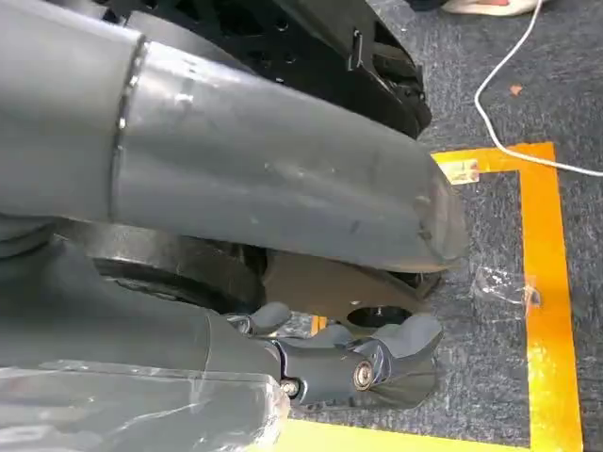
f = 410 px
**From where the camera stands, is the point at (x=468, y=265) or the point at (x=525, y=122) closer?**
the point at (x=468, y=265)

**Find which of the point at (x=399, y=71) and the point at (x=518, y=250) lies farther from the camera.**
the point at (x=518, y=250)

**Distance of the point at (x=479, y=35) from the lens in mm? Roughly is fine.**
1048 mm

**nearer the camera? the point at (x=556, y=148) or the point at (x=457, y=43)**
the point at (x=556, y=148)

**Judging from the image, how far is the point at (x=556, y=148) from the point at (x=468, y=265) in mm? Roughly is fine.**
307 mm

